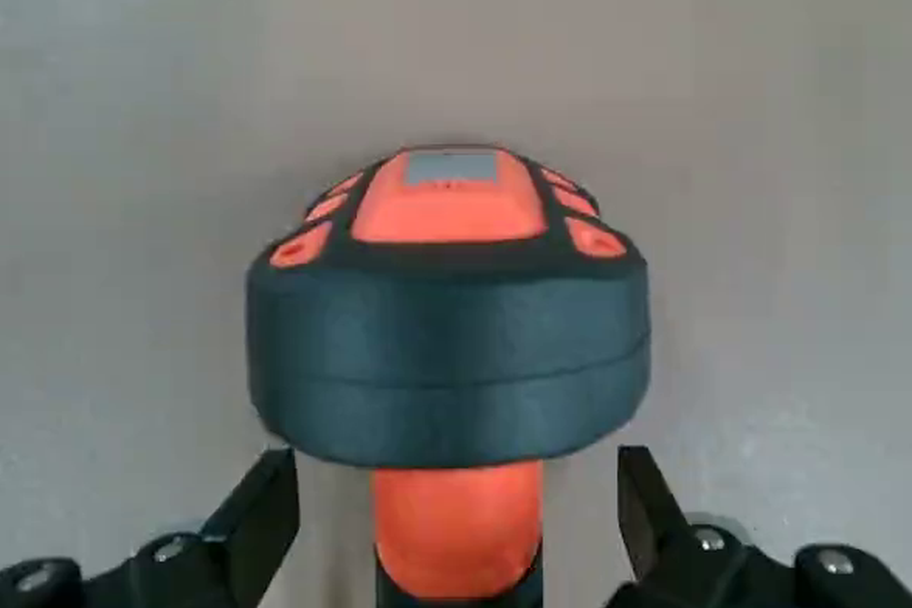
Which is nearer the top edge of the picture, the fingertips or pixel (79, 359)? Pixel (79, 359).
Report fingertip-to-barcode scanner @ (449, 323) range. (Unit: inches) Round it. 3 inches.
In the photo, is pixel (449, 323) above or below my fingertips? Above.
